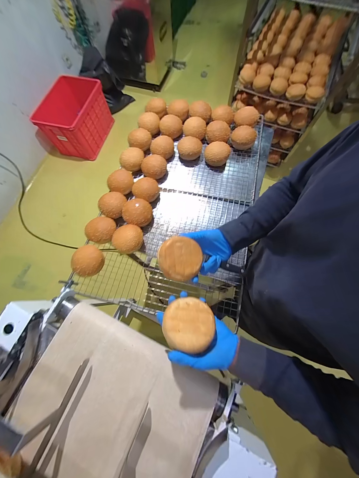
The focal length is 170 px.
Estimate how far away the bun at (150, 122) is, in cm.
70.9
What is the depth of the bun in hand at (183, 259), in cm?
36.3
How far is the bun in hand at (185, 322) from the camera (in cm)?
32.0
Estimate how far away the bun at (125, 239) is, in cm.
56.0
